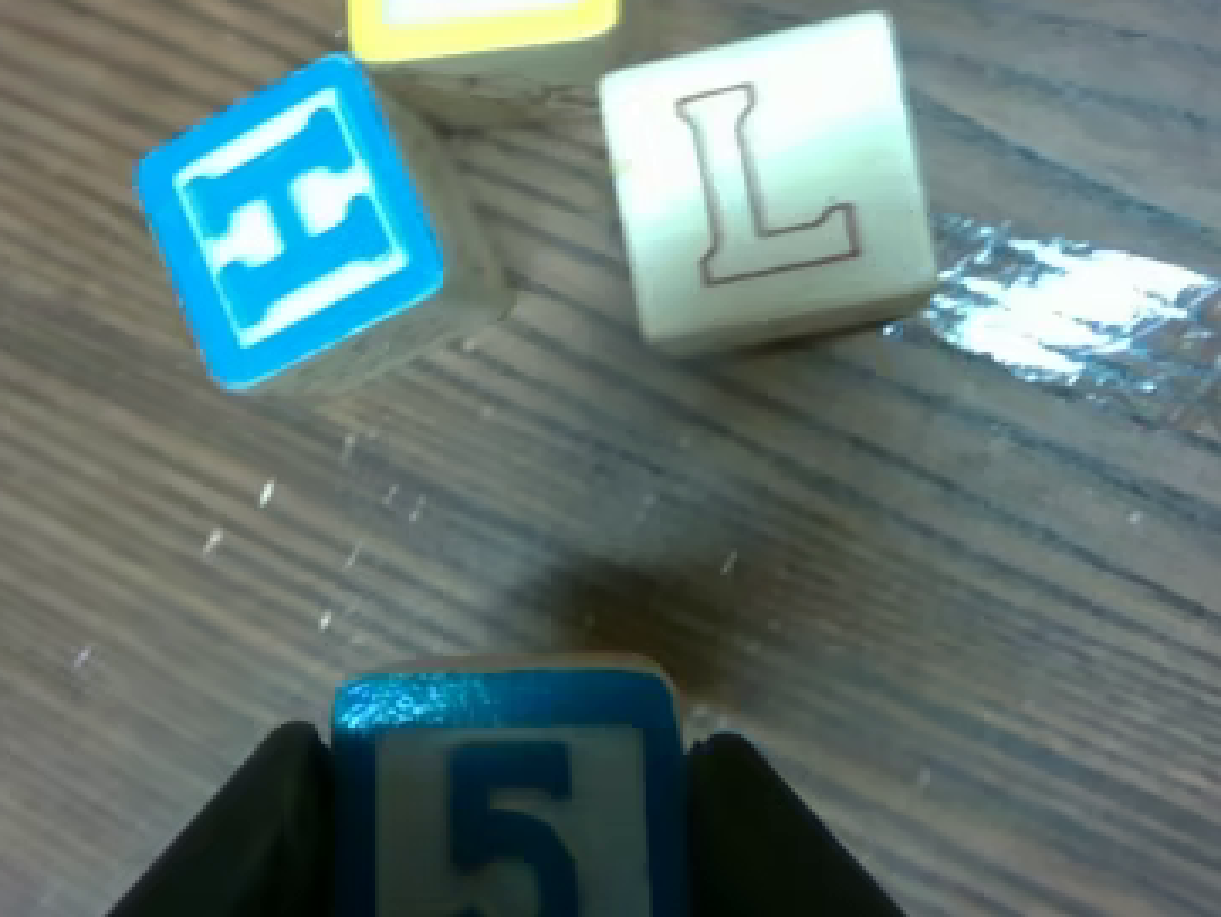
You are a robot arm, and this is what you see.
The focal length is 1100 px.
Scanning this photo from top to bottom, which of the blue-faced cube @ (509,763) or the white cube @ (759,130) do you reach last?
the blue-faced cube

If a zoomed-in crop is centered on the white cube @ (759,130) and I want it on the blue-faced cube @ (509,763) instead, which way do I slide the crop, left or right?
left

If the blue-faced cube @ (509,763) were spun around to face directly toward the white cube @ (759,130), which side of the picture would it be facing, right or left?
right

